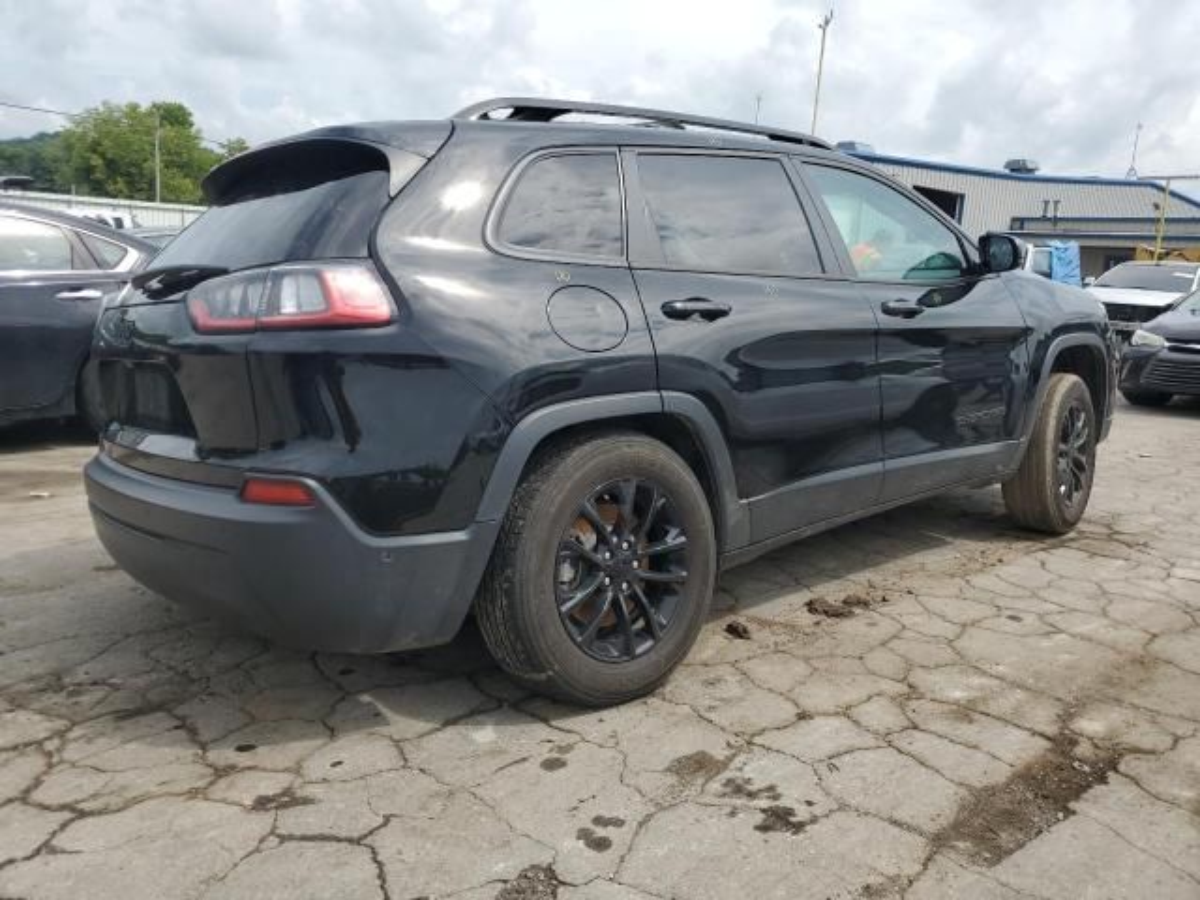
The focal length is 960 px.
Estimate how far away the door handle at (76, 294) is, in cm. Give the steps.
Opposite edges: (56, 294), (104, 294)
True size ≈ 28.8 cm
Size in pixels = 104 - 56 = 48 px
Distance = focal length · true size / size in pixels = 960 · 28.8 / 48 = 576.0 cm
